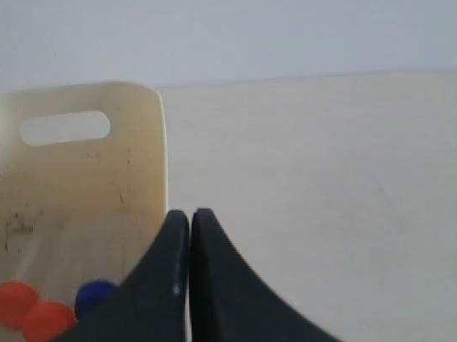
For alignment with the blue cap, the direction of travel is left.
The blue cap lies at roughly 299 mm from the camera.
